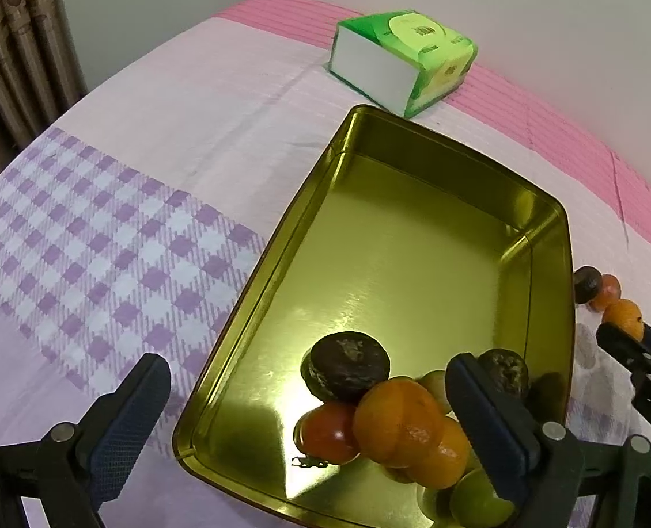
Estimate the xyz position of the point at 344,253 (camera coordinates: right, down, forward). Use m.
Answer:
(0.012, -0.006, 0.219)

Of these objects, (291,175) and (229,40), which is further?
(229,40)

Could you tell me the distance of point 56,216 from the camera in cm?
19.4

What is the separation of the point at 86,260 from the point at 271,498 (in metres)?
0.175

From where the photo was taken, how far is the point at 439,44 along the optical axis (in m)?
0.272

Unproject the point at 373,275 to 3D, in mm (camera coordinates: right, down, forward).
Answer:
(29, 7, 216)

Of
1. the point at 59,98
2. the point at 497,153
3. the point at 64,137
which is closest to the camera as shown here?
the point at 64,137

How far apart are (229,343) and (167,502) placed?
0.310 ft

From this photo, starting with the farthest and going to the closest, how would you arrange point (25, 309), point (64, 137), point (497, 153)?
point (497, 153) > point (64, 137) > point (25, 309)

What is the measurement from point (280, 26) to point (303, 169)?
0.823 feet

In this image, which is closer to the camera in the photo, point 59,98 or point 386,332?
point 386,332

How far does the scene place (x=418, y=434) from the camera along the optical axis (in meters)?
0.127

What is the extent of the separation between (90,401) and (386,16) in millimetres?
394

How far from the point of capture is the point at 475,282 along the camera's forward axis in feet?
0.748

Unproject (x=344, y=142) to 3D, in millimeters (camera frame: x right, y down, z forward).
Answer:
(14, -87, 245)

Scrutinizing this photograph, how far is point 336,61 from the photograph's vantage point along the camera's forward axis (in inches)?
11.83

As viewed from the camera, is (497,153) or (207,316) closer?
(207,316)

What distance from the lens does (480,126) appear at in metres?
0.326

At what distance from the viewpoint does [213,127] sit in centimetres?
25.4

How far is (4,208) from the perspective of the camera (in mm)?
186

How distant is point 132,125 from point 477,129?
32.5cm

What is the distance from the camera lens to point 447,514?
0.154 m

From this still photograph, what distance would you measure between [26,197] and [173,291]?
156 mm
